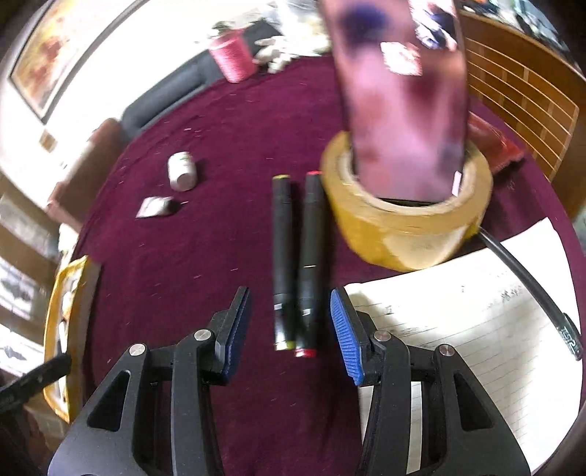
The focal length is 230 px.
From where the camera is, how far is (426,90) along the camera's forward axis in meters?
0.077

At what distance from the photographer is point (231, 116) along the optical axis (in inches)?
13.33

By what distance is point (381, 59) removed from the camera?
7.4cm

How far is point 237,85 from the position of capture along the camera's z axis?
0.431 metres

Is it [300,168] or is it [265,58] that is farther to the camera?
[265,58]

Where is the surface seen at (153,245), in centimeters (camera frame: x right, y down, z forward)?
(-17.1, 0.9, 24.3)

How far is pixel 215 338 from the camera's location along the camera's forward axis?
7.6 cm

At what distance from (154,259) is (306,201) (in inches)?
7.46

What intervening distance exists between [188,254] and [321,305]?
145 millimetres

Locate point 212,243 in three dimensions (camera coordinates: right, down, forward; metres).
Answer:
(-0.074, 0.004, 0.204)

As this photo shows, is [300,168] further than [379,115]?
Yes

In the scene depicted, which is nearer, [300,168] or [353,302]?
[353,302]

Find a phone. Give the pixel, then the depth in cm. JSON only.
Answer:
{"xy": [399, 95], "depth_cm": 8.5}

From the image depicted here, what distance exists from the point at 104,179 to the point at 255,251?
1696 millimetres

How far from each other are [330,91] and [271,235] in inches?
9.19

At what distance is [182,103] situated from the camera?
567 mm

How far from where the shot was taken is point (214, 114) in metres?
0.379

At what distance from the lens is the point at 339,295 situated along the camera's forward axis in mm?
107
